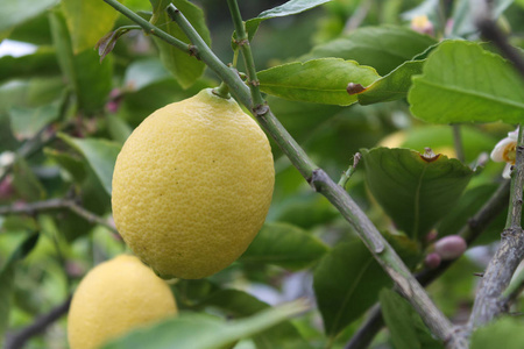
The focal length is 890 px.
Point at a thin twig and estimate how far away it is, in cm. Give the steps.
Position in the image: (458, 142)
Edge pixels: (454, 125), (462, 162)
Apparent size = sqrt((462 - 454)^2 + (162 - 125)^2) = 38 px
True size: about 2.2 cm
Depth = focal length * true size / apparent size = 890 * 2.2 / 38 = 51.5 cm
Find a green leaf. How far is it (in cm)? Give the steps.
Position in the image: (376, 47)
Edge pixels: (303, 57), (436, 42)
Apparent size = sqrt((436 - 303)^2 + (57 - 42)^2) = 134 px
True size: about 6.7 cm
Depth = focal length * true size / apparent size = 890 * 6.7 / 134 = 44.5 cm
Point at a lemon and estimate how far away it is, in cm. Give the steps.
Position in the image: (193, 186)
Edge pixels: (161, 275), (221, 98)
Apparent size = sqrt((221 - 161)^2 + (275 - 98)^2) = 187 px
True size: about 7.4 cm
Depth = focal length * true size / apparent size = 890 * 7.4 / 187 = 35.2 cm
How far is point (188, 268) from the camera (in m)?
0.357
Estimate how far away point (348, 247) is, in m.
0.425
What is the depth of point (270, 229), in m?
0.465
